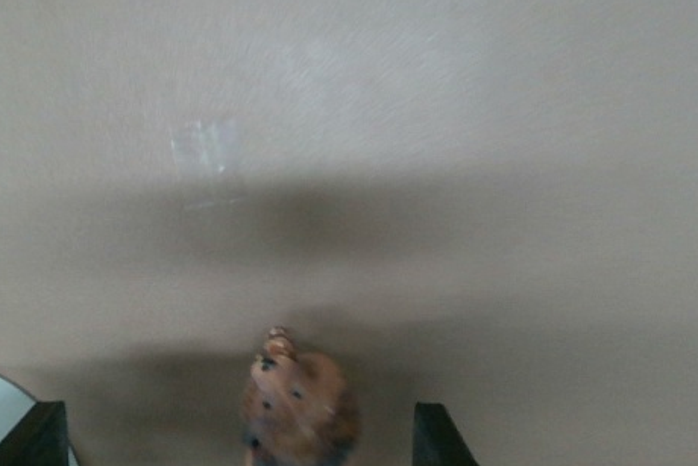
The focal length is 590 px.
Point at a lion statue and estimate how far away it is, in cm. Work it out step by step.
Pixel: (298, 422)
Edge pixels: (245, 439), (358, 439)
Size in pixels = 358 - 245 = 113 px
Actual size ≈ 3.3 cm
Depth = focal length · actual size / size in pixels = 590 · 3.3 / 113 = 17.2 cm
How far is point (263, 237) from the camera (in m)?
0.211
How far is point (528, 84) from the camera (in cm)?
20.0
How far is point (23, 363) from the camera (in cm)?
22.0
